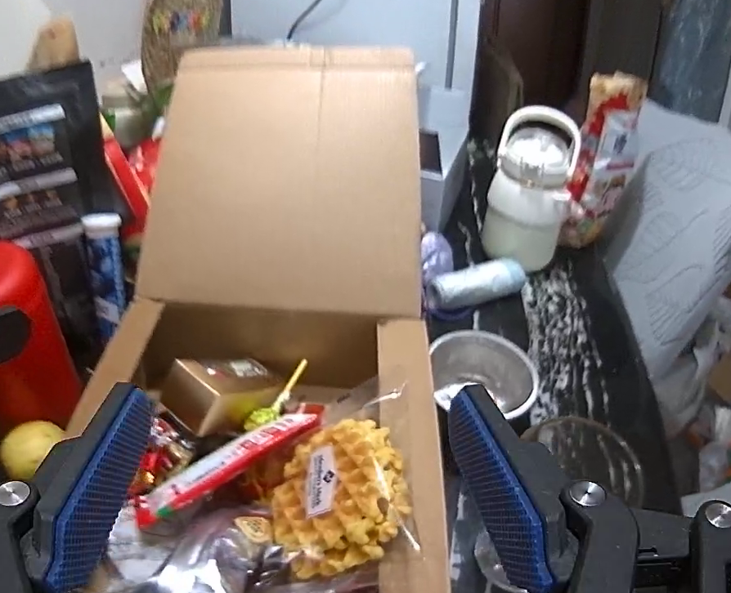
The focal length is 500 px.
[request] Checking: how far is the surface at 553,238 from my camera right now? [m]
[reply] It's roughly 0.579 m from the lens.
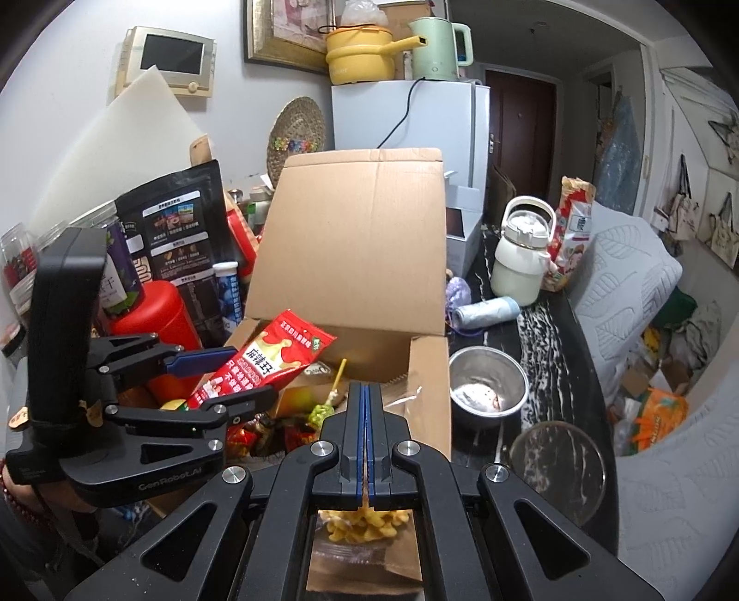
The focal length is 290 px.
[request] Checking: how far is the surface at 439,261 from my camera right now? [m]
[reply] It's roughly 0.300 m from the lens.
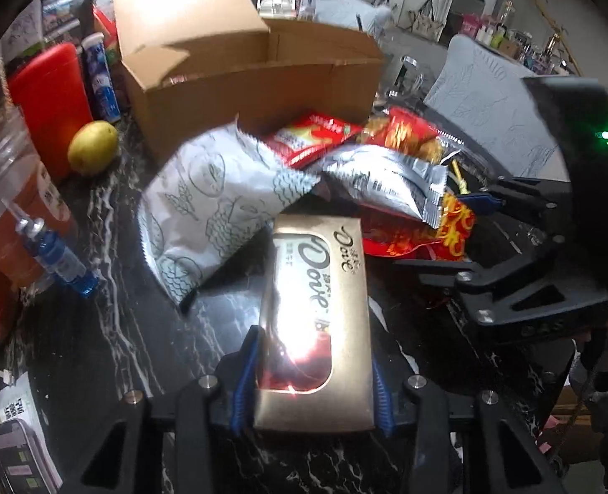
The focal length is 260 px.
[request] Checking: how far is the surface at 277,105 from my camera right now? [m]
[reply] It's roughly 0.179 m from the lens.
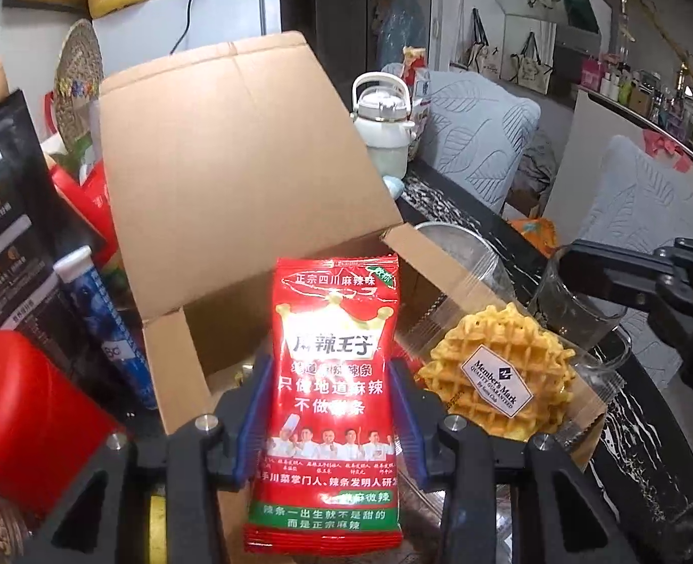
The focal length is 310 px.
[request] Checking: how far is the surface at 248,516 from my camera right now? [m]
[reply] It's roughly 0.082 m from the lens.
